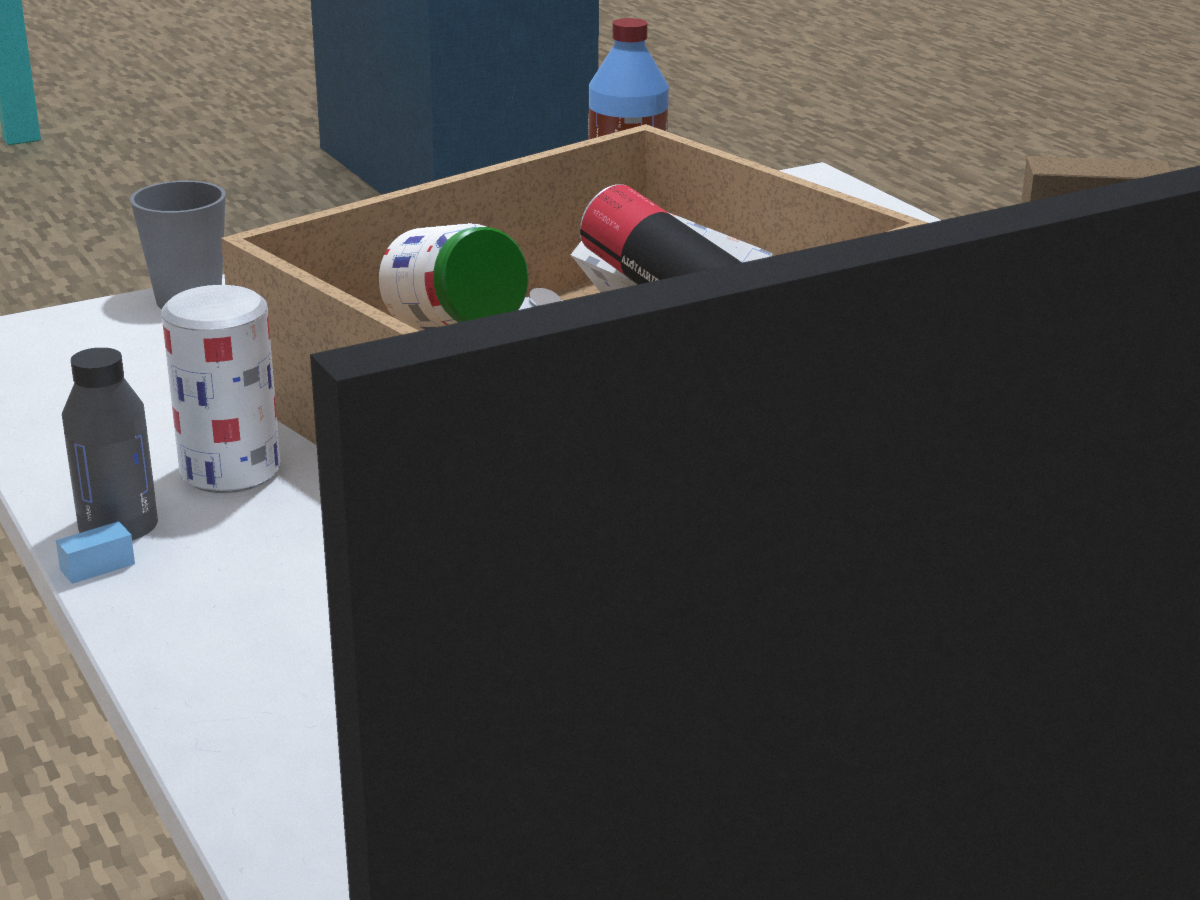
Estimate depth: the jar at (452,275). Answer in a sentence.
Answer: It's about 3.9 feet away.
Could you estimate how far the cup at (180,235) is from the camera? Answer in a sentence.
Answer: It's about 4.6 feet away.
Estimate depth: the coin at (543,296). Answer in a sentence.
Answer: Its depth is about 4.5 feet.
